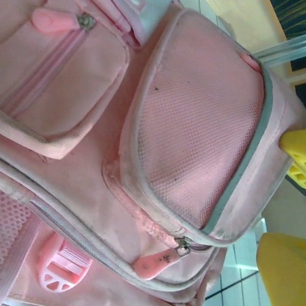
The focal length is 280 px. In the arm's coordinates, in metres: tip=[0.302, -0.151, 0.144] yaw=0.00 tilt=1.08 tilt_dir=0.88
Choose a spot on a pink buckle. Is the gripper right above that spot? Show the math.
Pink buckle: pixel (56, 270)
Going straight down, the gripper lands at: (2, 238)
Error right in the image ≈ 0.037 m
Error up in the image ≈ -0.019 m
Image right, in the arm's axes = (cos(yaw), sin(yaw)) = (cos(0.00), sin(0.00)) = (1.000, 0.000)
Image up, in the arm's axes = (-sin(yaw), cos(yaw)) = (0.000, 1.000)
Move = error right * image right + error up * image up = 0.037 * (1.000, 0.000) + (-0.019) * (0.000, 1.000) = (0.037, -0.019) m
New position = tip + move = (0.302, -0.151) + (0.037, -0.019) = (0.339, -0.170) m
Length of the move = sqrt(0.037^2 + (-0.019)^2) = 0.042 m
Lined up (within 0.02 m)? 0.042 >= 0.02, so no
